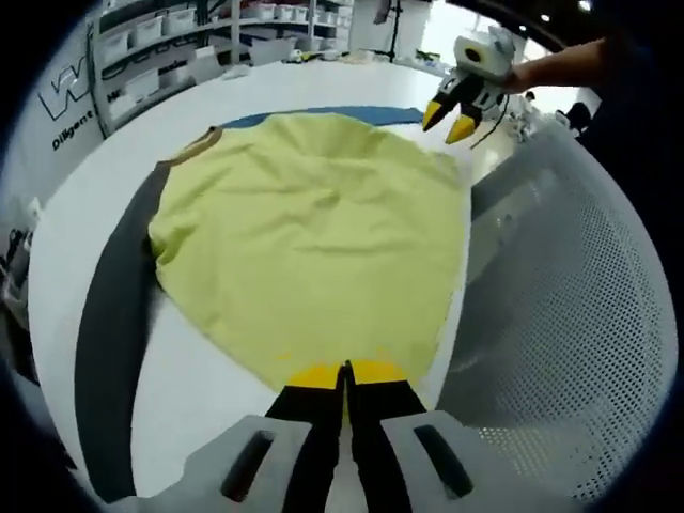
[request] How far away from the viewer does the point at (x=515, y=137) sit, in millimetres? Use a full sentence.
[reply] Along the camera's viewing axis, the point at (x=515, y=137) is 3052mm out.
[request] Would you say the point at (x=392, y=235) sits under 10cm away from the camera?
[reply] No
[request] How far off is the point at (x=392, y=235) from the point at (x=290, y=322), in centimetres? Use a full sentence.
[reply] The estimated distance from the point at (x=392, y=235) to the point at (x=290, y=322) is 11.8cm.
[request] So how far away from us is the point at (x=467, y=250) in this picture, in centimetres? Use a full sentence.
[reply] The z-distance from the camera to the point at (x=467, y=250) is 20.9cm.
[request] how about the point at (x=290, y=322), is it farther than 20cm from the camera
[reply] No
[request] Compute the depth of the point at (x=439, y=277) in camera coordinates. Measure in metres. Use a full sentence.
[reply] In this image, the depth of the point at (x=439, y=277) is roughly 0.186m.
